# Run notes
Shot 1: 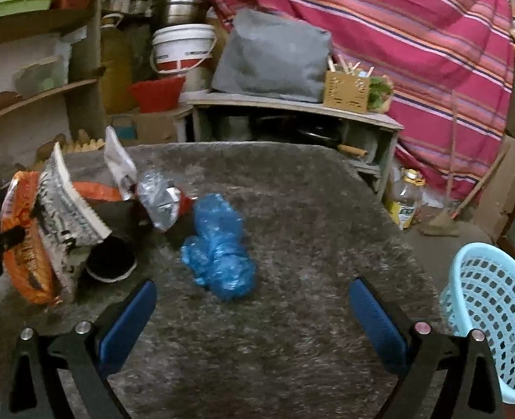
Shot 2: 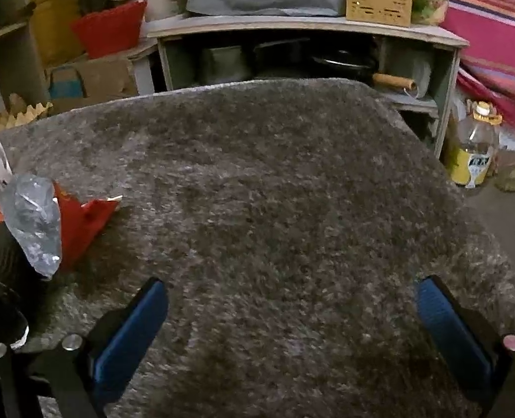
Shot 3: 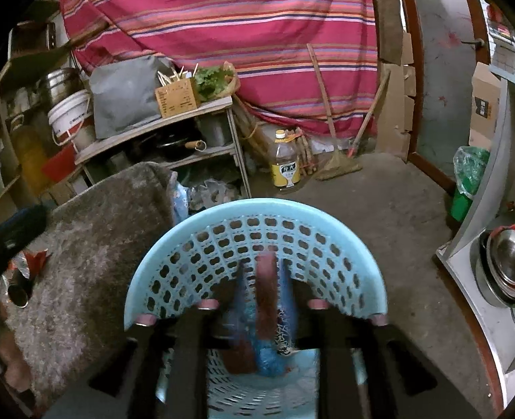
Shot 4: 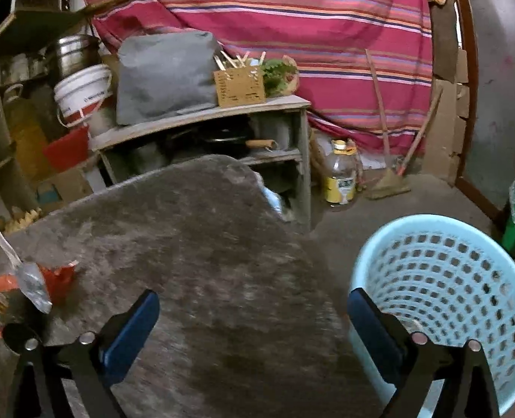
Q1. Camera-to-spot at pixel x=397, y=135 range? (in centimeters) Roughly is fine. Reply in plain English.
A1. I'd say 116cm.

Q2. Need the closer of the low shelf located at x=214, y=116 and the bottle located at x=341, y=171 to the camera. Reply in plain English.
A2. The low shelf sits closer.

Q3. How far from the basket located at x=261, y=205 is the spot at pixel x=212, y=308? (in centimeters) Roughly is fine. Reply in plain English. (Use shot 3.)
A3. About 19cm apart.

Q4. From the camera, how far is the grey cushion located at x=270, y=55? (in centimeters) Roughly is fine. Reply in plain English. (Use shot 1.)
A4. It's 71cm away.

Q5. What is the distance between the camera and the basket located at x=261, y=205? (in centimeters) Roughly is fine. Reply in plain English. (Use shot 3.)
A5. About 26cm.

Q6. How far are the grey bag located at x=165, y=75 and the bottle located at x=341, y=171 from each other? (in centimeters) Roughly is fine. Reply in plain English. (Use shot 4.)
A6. Straight line: 83cm.

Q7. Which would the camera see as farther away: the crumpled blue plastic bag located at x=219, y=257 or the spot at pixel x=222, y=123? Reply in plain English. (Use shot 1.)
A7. That would be the spot at pixel x=222, y=123.

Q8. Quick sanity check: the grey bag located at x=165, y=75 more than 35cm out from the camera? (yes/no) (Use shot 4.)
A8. yes

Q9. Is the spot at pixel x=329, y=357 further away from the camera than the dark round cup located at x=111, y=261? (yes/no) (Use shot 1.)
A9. no

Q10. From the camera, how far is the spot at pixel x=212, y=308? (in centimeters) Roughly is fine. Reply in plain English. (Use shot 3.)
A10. 7cm.

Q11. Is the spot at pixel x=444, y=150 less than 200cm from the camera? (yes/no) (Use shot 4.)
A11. yes

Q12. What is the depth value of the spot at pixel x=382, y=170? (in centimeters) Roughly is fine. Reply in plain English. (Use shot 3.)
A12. It's about 116cm away.

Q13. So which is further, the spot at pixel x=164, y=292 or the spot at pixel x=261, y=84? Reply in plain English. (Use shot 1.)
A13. The spot at pixel x=261, y=84 is further away.

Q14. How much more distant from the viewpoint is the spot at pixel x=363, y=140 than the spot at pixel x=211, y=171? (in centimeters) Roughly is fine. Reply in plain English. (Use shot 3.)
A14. That's about 22cm.

